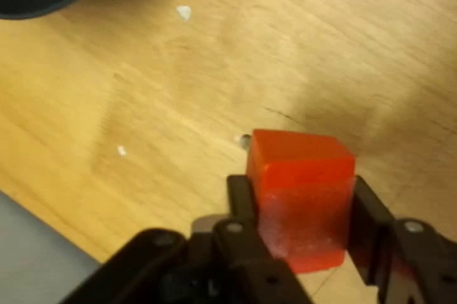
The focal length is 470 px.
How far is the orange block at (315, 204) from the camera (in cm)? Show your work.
Physical span ≈ 3.3 cm
Edge pixels: (255, 198), (350, 209)
Span in pixels = √((350 − 255)² + (209 − 198)²) = 96 px
Distance = focal length × physical span ÷ span in pixels = 470 × 3.3 ÷ 96 = 16.2 cm
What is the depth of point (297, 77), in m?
0.23
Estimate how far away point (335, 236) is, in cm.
15.7
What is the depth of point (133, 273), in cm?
10.4
